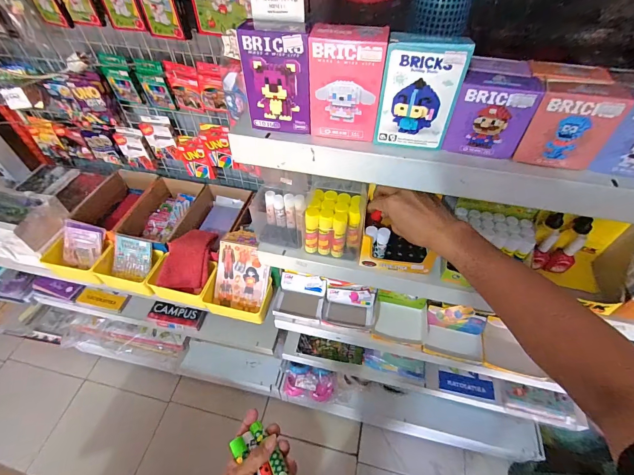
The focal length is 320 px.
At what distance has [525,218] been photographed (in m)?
0.540

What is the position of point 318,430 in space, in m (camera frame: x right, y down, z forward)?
(0.008, 0.769, 1.269)

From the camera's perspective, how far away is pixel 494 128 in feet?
1.159

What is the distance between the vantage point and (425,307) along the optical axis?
31.84 inches

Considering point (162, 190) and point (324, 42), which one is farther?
point (162, 190)

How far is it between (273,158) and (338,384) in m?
0.962

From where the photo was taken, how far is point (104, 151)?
1.028 metres

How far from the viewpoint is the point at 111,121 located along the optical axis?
2.977 feet

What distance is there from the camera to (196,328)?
42.07 inches

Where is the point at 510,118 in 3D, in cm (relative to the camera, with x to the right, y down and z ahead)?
(20.7, -12.8, 34.2)

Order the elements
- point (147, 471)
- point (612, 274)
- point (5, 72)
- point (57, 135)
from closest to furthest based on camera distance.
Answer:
point (612, 274)
point (5, 72)
point (57, 135)
point (147, 471)

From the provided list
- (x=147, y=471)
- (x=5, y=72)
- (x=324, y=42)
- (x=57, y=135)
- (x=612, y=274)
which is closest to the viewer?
(x=324, y=42)

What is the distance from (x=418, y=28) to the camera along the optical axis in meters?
0.424

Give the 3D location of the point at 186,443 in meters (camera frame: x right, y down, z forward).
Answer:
(-0.529, 0.837, 1.299)

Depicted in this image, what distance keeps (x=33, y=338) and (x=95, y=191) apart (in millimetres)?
901

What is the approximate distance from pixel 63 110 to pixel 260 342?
90.6cm

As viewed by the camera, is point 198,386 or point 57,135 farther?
point 198,386

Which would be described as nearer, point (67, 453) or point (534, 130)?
point (534, 130)

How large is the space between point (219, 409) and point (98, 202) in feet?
3.136

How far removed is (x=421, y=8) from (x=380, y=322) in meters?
0.681

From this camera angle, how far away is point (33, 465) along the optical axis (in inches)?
47.61

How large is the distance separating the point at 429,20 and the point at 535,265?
43.4 centimetres

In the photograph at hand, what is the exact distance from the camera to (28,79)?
0.825 metres
